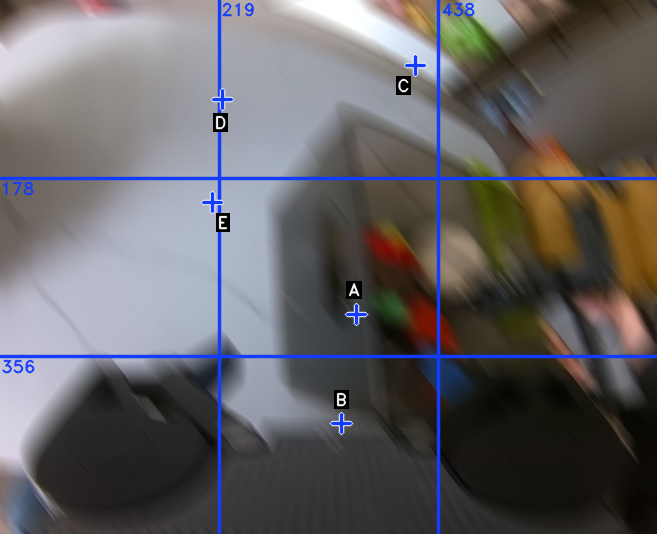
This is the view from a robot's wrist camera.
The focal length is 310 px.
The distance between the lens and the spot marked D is 0.311 metres.
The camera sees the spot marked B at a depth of 0.287 metres.
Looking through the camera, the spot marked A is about 0.172 metres away.
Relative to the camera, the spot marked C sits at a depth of 1.512 metres.
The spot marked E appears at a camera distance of 0.277 metres.
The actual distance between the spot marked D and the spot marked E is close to 0.146 metres.
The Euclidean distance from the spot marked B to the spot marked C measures 1.958 metres.
